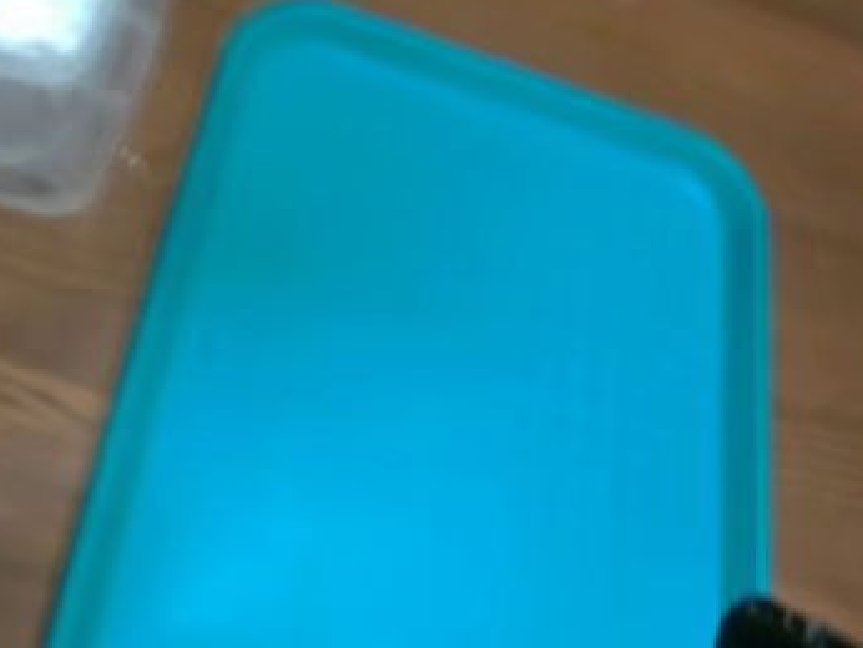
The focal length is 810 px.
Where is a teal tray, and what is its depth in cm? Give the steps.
Position in the image: (422, 534)
Endpoints: (123, 381), (767, 550)
Size in the image = √((767 - 123)² + (550 - 381)²) = 666 px
Physical size ≈ 30.2 cm
Depth = focal length × physical size / size in the image = 810 × 30.2 / 666 = 36.7 cm
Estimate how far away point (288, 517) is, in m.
0.34
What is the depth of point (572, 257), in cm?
41.6
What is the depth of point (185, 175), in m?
0.37
